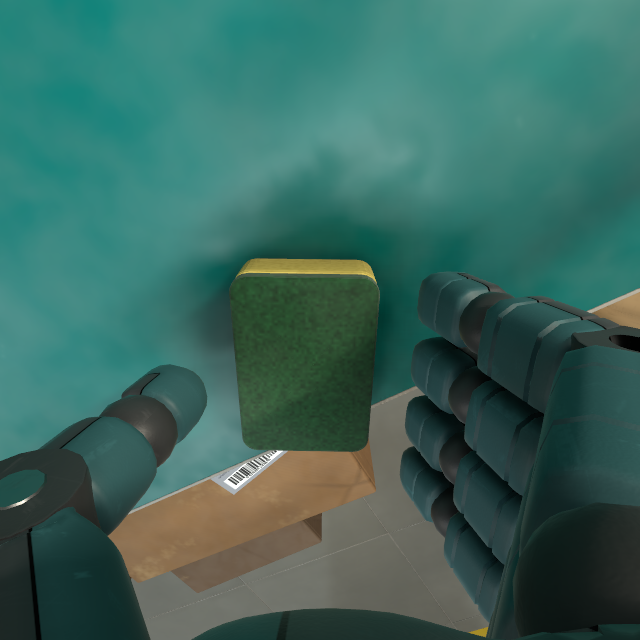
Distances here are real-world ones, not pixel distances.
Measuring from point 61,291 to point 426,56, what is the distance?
20.4 centimetres

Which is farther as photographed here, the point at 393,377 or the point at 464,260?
the point at 393,377

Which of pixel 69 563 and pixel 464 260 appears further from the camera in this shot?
pixel 464 260

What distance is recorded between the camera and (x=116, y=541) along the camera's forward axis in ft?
2.151

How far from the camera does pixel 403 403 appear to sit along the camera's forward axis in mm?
1138

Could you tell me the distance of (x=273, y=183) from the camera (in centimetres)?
17.8

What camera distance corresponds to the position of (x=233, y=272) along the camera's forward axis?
0.643 feet

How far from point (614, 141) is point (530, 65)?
0.051 m

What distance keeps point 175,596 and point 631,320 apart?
1.775m

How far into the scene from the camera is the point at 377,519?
1.341m

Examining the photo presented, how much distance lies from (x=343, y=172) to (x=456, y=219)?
58mm

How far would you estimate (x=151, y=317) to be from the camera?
20.7 cm

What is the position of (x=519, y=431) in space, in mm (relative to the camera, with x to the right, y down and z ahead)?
(57, 32, 111)

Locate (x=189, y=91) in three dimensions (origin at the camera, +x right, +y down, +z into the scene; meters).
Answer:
(-0.055, -0.096, 0.163)

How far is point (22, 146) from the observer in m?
0.173

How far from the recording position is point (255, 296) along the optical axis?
0.547ft

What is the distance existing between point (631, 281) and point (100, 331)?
0.905 ft

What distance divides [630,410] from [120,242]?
20.2cm

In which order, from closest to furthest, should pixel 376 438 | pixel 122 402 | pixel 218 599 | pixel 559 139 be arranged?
pixel 122 402
pixel 559 139
pixel 376 438
pixel 218 599

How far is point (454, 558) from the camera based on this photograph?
0.147m

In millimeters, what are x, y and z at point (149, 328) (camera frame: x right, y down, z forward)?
(-92, 5, 210)

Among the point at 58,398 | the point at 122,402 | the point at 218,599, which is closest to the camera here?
the point at 122,402

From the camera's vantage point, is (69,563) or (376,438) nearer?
(69,563)
